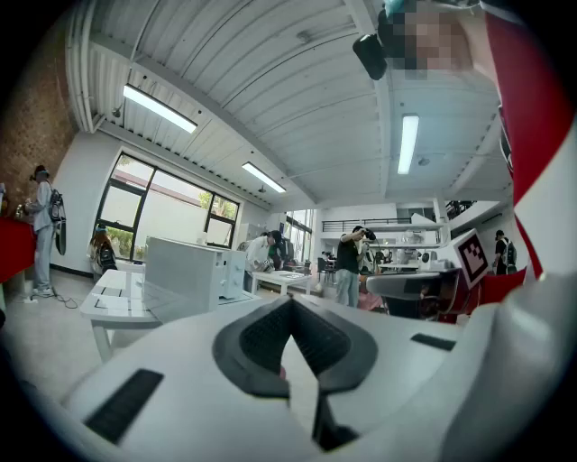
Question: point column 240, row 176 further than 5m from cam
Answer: No.

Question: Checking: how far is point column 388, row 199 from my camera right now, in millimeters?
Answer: I'd estimate 3090mm.

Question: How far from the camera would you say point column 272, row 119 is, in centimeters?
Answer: Maybe 160.4cm.

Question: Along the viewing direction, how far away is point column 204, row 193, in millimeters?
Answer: Depth: 3177mm.

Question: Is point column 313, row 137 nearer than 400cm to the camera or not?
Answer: Yes.

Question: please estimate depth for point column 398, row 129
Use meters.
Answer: It's 1.389m away.

